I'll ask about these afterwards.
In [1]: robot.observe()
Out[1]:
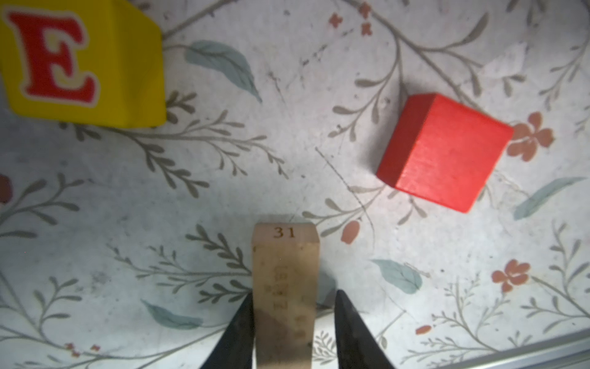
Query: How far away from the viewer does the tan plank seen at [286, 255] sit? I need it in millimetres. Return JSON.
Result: {"answer_mm": 75}
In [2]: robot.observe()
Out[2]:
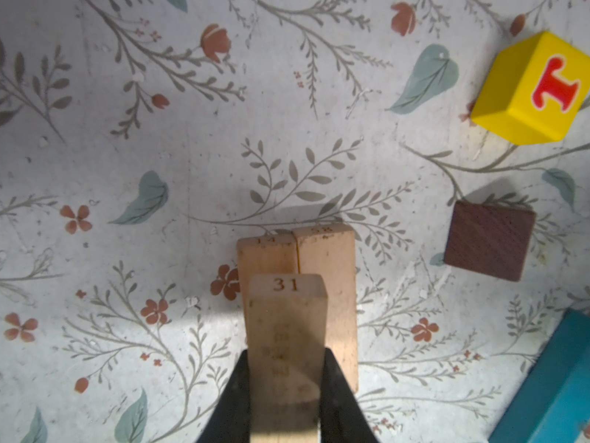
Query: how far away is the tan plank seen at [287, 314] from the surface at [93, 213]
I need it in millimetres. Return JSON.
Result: {"answer_mm": 91}
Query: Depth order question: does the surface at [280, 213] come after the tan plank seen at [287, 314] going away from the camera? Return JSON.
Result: {"answer": true}
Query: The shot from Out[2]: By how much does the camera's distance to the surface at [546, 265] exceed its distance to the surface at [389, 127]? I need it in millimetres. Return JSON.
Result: {"answer_mm": 26}
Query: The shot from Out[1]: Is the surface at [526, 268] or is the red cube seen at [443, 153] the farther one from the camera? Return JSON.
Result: {"answer": "surface at [526, 268]"}
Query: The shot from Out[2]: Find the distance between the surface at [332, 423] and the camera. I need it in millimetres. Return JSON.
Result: {"answer_mm": 67}
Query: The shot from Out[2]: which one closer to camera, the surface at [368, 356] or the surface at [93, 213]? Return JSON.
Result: {"answer": "surface at [93, 213]"}
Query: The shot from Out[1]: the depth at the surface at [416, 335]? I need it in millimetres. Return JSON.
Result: {"answer_mm": 110}
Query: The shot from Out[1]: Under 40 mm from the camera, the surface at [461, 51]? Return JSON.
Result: {"answer": false}
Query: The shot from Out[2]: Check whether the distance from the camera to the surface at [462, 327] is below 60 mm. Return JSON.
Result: {"answer": false}
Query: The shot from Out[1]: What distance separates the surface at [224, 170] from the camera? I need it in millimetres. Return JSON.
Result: {"answer_mm": 79}
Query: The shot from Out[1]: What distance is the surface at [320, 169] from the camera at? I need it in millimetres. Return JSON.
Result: {"answer_mm": 81}
